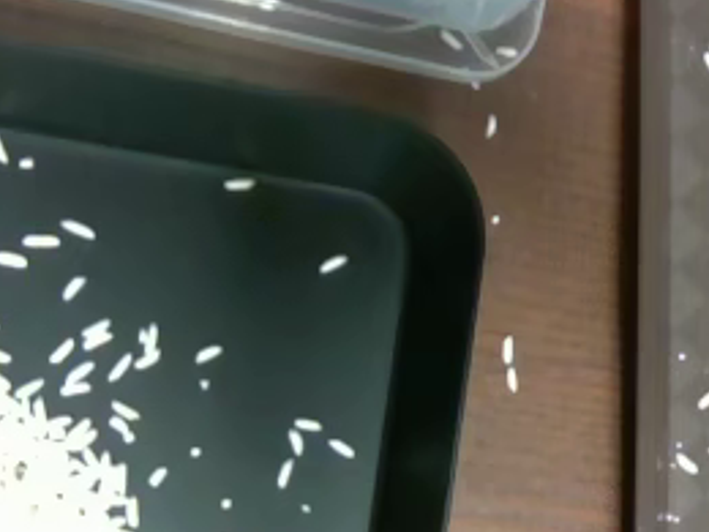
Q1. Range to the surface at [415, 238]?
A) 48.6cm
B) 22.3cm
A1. B

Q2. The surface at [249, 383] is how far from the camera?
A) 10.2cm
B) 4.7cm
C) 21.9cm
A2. C

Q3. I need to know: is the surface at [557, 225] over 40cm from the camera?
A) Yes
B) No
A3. B

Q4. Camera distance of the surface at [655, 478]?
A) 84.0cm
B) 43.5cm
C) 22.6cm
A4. C

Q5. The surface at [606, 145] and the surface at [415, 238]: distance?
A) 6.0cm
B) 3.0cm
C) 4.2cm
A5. A

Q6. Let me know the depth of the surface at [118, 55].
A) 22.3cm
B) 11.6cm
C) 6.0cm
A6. A

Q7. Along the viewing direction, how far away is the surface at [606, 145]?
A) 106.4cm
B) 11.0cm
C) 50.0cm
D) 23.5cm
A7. D

